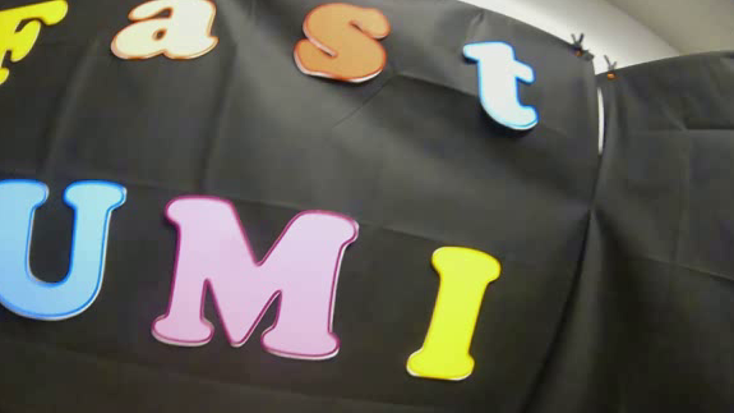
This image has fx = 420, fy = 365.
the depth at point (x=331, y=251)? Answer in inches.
about 29.7 inches
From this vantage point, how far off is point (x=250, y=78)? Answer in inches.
about 30.7 inches
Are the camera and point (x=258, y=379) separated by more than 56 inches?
no
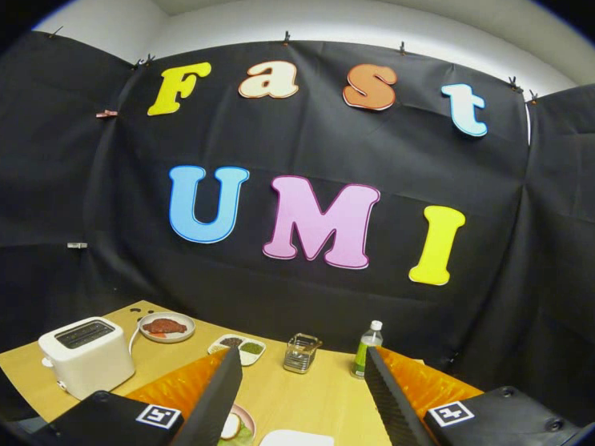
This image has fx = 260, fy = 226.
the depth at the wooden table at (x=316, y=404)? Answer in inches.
about 18.9 inches
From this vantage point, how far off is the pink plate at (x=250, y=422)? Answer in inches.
about 14.9 inches
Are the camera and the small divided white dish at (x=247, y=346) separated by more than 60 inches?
no
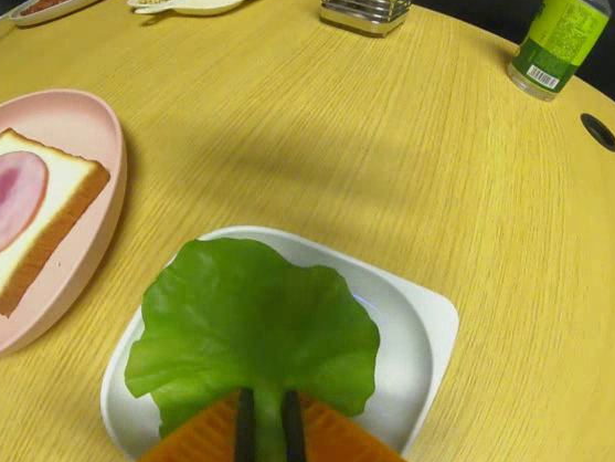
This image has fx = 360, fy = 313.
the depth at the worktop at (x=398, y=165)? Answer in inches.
about 8.7 inches
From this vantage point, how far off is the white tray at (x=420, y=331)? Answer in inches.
about 6.3 inches
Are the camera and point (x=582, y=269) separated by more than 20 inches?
no
